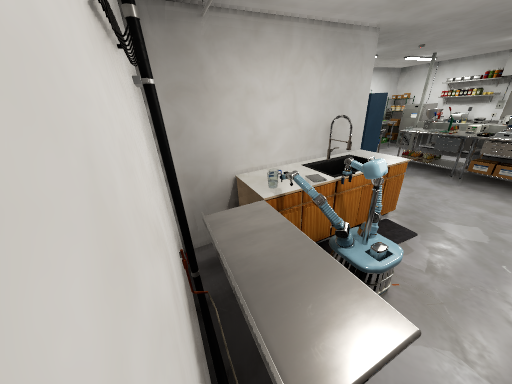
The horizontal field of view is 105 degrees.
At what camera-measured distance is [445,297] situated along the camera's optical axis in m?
1.82

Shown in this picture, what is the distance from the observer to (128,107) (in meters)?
0.62

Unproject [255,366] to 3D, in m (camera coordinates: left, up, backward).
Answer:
(0.004, -1.270, -1.429)

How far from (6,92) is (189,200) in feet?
7.80

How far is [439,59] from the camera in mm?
5665

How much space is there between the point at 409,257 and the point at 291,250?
1.98m

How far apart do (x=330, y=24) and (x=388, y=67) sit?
235.75 inches

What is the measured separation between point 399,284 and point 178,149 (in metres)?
2.68

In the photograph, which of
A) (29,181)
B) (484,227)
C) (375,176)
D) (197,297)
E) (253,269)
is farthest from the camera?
(484,227)

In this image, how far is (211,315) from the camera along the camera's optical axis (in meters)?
1.79

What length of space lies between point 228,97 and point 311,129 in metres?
1.27

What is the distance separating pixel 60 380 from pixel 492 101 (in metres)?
8.56

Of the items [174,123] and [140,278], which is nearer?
[140,278]

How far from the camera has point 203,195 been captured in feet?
8.01

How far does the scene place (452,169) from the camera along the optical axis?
4304 millimetres

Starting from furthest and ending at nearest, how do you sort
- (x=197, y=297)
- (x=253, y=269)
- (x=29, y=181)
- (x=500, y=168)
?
(x=500, y=168) > (x=197, y=297) > (x=253, y=269) > (x=29, y=181)

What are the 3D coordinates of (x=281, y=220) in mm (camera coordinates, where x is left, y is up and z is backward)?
(-192, -214, -1476)

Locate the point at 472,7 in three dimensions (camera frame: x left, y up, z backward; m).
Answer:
(-2.442, 2.081, -2.215)

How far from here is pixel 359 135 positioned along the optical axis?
3251 millimetres

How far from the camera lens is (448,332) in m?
1.56

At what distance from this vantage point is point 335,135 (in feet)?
9.93

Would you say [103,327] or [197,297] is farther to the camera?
[197,297]

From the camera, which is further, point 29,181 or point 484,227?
point 484,227
